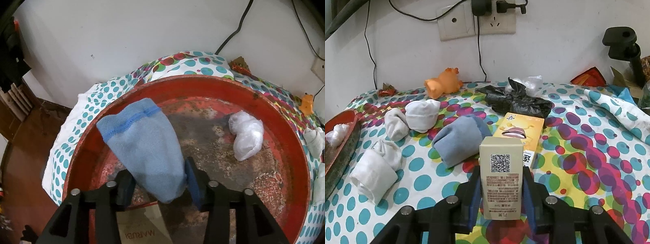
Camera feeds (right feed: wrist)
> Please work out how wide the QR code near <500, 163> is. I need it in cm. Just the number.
1.3
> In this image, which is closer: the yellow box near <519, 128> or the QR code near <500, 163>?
QR code
